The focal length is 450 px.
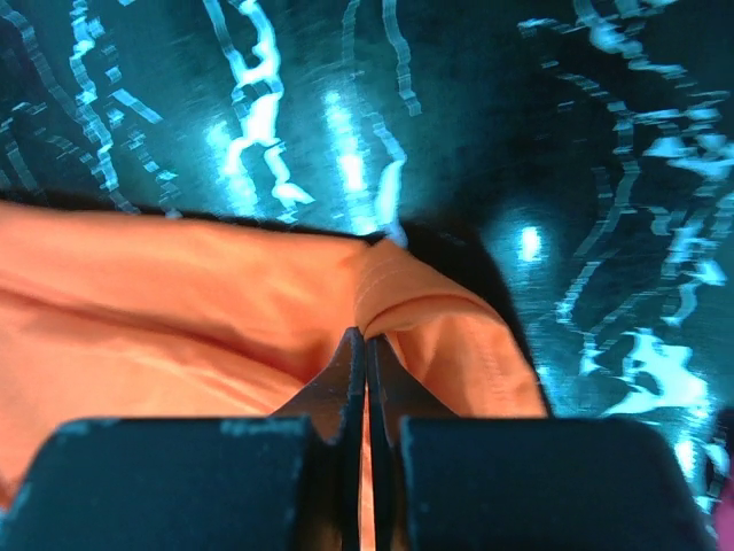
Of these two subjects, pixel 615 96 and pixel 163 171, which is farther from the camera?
pixel 163 171

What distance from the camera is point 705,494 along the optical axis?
18.6cm

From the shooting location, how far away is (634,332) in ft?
0.500

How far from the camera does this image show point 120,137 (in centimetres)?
16.8

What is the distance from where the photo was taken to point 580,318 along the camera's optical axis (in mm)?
156

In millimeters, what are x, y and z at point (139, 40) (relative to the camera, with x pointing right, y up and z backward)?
(-75, 78, -144)

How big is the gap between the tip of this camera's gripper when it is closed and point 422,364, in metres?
0.037

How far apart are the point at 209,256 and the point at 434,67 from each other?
11.7 centimetres

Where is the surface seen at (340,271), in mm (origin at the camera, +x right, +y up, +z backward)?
(-12, 3, -172)

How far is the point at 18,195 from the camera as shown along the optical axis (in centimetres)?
20.4

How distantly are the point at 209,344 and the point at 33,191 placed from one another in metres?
0.103

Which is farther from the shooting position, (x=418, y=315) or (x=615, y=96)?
(x=418, y=315)

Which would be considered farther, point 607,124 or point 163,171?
point 163,171

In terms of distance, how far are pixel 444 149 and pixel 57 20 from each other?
0.136 metres

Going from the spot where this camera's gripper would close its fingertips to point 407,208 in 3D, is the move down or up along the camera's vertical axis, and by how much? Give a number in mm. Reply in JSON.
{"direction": "up", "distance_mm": 44}

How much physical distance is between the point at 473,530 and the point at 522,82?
119mm

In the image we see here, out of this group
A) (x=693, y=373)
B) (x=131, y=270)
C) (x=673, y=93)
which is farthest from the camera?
(x=131, y=270)

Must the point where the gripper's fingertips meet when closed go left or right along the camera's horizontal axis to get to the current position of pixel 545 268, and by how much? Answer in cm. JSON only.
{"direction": "right", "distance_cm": 5.9}

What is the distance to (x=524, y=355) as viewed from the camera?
17.2 centimetres

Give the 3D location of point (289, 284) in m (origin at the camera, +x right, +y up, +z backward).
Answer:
(-0.034, -0.002, -0.185)

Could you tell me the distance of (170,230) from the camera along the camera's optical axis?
18.4cm

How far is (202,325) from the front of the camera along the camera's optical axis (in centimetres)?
21.3

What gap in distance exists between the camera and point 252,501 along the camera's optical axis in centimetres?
3.0

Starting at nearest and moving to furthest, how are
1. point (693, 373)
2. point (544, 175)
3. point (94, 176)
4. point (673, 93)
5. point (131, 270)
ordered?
point (673, 93) → point (544, 175) → point (693, 373) → point (94, 176) → point (131, 270)

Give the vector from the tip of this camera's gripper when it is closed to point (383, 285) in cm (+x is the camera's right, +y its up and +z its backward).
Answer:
(0.6, 1.8, -0.2)

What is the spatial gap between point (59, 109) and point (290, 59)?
0.101 metres

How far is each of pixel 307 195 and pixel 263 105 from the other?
33 millimetres
